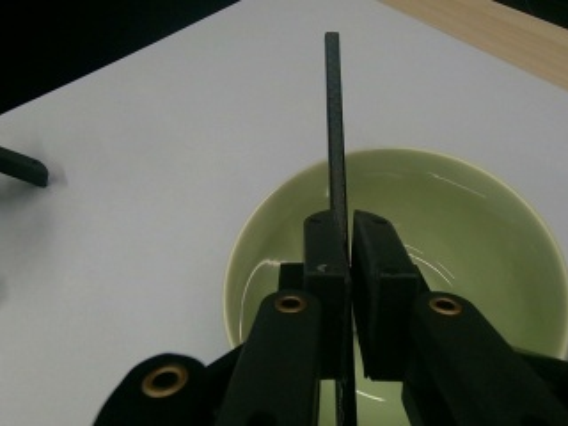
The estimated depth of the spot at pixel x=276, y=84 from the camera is 33.2cm.
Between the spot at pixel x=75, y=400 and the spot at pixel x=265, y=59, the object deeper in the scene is the spot at pixel x=265, y=59.
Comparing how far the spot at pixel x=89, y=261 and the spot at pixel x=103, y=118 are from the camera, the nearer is the spot at pixel x=89, y=261.
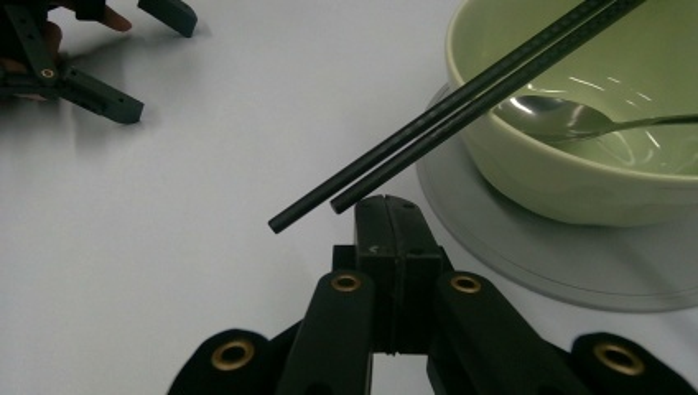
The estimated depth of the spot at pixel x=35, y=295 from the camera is 17.7cm.
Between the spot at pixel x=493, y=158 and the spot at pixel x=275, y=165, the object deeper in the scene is the spot at pixel x=275, y=165.
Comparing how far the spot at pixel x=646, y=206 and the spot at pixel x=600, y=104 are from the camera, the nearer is the spot at pixel x=646, y=206.
